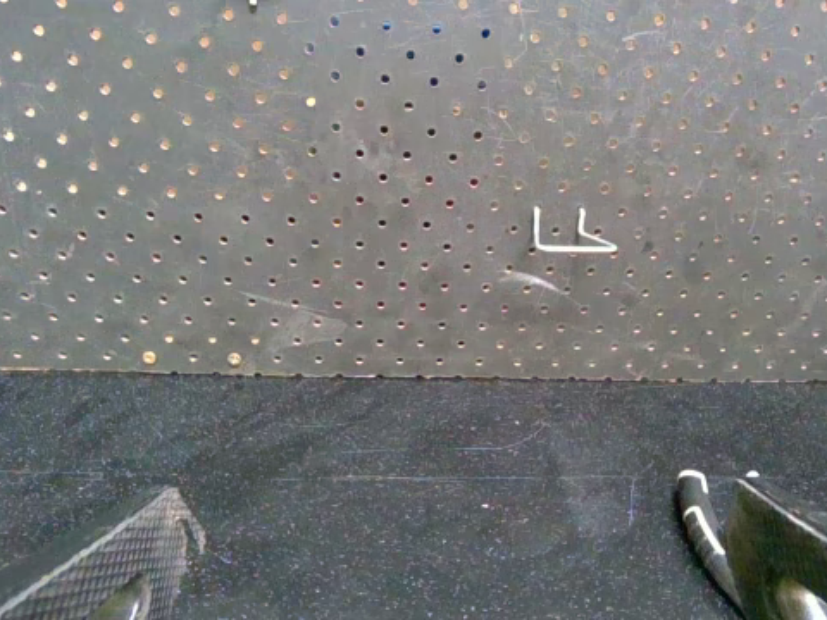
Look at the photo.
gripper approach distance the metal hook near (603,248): 25.4cm
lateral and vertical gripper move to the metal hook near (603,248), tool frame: right: 8.2cm, down: 4.3cm
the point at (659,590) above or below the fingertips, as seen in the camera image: below
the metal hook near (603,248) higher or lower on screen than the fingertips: higher
